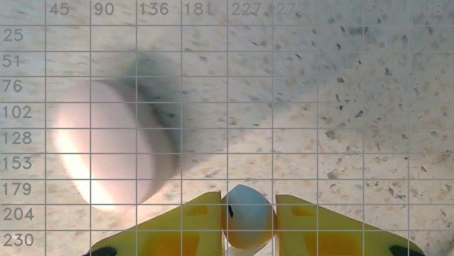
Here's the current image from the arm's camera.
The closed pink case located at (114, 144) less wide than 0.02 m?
no
